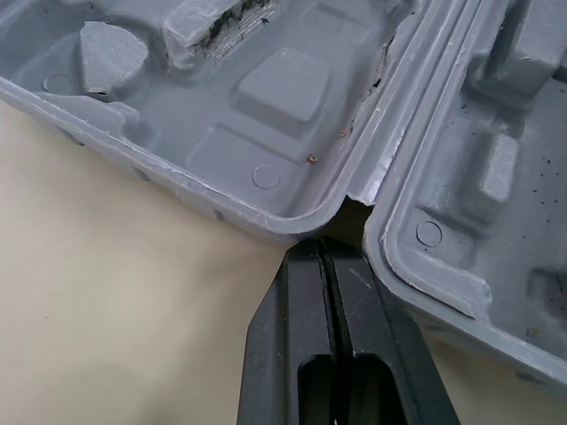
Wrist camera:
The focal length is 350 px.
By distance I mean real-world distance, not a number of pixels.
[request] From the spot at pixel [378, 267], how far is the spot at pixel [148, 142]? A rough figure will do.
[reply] 7 centimetres
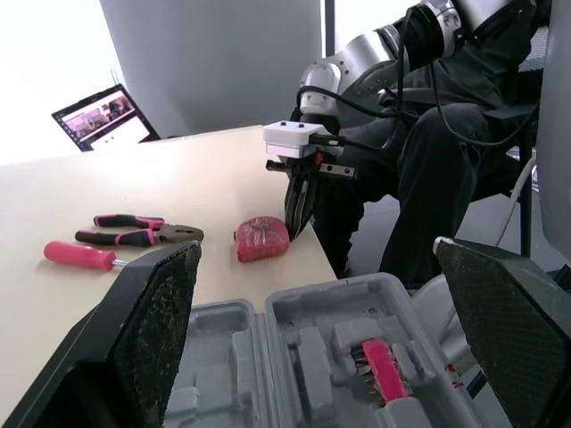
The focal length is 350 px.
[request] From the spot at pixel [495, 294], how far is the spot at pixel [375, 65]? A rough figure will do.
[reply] 34 centimetres
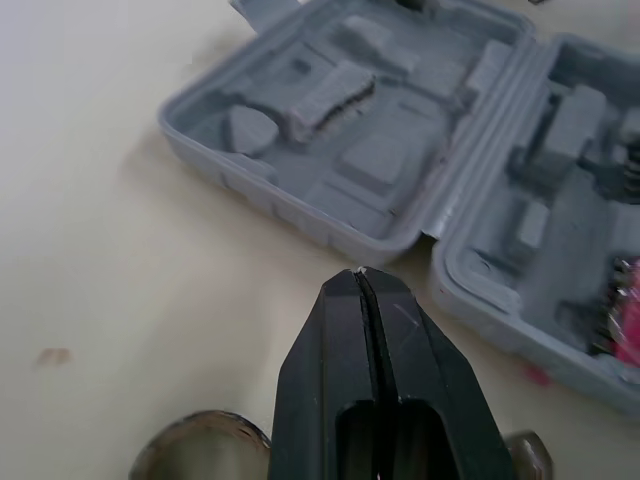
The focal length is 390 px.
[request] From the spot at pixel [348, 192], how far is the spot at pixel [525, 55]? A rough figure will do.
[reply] 14 centimetres
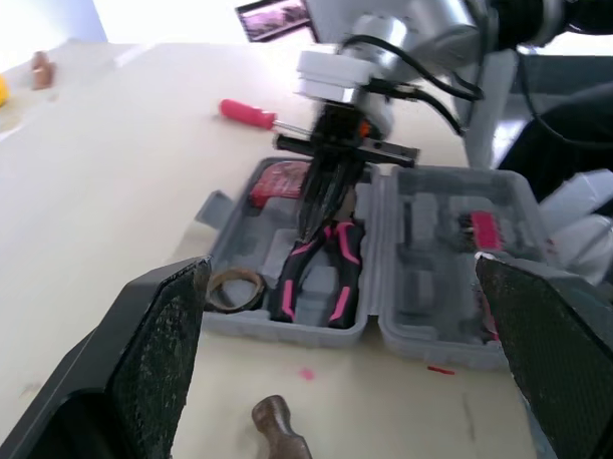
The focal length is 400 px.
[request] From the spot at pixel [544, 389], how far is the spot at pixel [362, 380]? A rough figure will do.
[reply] 16 centimetres
